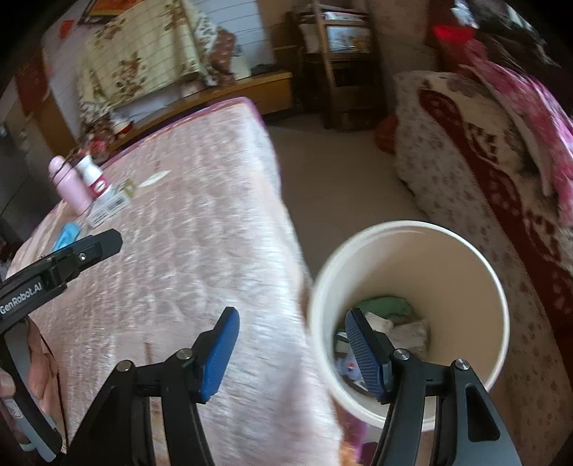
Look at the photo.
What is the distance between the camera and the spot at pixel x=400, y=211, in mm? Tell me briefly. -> Looks like 763 mm.
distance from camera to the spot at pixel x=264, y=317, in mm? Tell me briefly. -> 150 mm or so.
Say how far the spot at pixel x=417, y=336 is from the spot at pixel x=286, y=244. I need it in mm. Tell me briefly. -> Best guess: 349 mm.
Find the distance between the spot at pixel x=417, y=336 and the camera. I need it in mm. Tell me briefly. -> The camera is 367 mm from the spot at pixel x=417, y=336.
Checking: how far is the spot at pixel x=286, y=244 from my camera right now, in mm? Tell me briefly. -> I'd say 213 mm.
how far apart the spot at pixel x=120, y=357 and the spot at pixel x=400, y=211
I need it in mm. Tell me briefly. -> About 889 mm apart.
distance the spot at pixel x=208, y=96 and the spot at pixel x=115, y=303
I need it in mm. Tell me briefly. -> Around 1374 mm.
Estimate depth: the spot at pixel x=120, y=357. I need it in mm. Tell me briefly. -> It's about 141 mm away.
